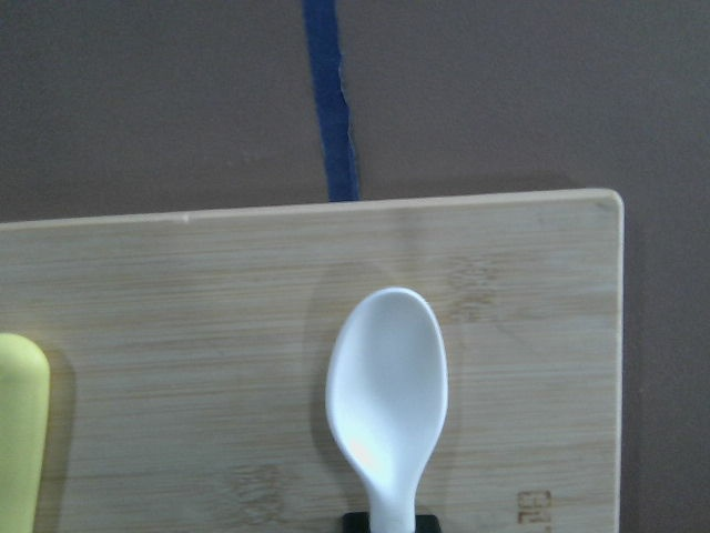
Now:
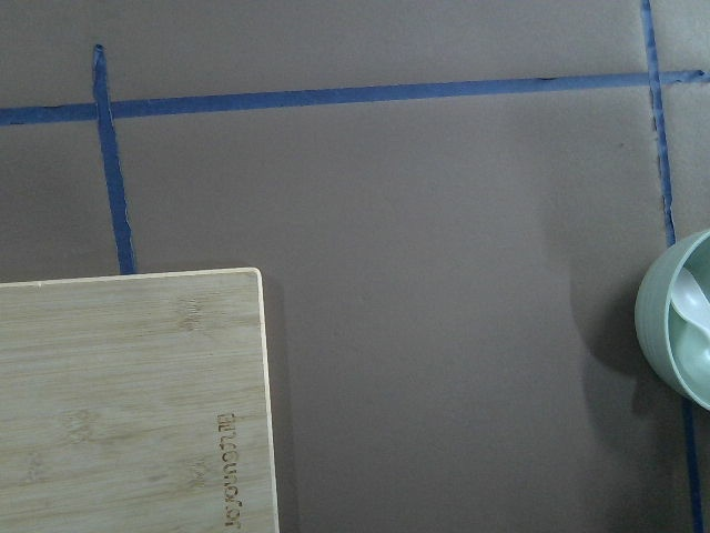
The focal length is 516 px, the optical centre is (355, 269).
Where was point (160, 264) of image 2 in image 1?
[404, 182]
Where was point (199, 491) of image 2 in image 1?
out of view
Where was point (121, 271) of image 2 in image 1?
[330, 194]
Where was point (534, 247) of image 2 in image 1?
out of view
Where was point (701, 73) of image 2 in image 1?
out of view
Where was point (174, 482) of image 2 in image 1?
out of view
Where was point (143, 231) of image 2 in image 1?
[374, 113]
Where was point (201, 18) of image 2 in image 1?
out of view
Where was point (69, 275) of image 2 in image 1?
[237, 202]
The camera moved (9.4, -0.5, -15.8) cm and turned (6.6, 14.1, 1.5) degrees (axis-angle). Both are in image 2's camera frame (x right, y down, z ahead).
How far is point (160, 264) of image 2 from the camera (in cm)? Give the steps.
In image 1: (404, 182)
Lens distortion: small
Without the rotation = (404, 182) rotated by (-6.6, -14.1, -1.5) degrees = (275, 243)
Parallax in x = 275 - 160 = 115 px
Pixels from centre = 275 - 355 = -80 px
Depth = (focal length * move right - pixels from centre * move ahead) / parallax = (516 * 9.4 - (-80) * (-15.8)) / 115 = (4850.4 - 1264) / 115 = 3586.4 / 115 = 31.2 cm
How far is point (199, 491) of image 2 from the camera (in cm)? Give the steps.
In image 1: out of view, so can't triangulate
Estimated depth: about 30.6 cm
